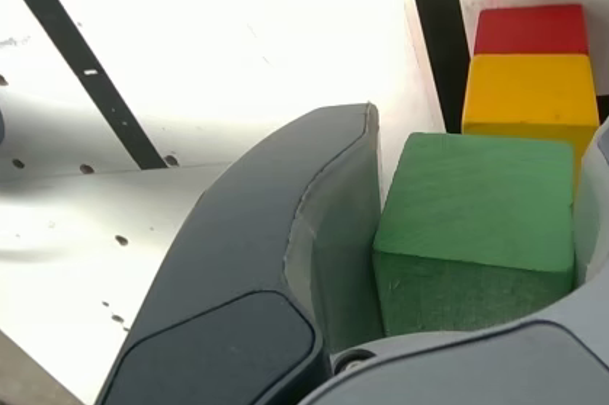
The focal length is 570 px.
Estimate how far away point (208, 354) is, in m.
0.068
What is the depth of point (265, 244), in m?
0.082
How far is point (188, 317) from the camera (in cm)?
7.3
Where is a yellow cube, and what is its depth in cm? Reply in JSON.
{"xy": [537, 96], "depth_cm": 17.8}
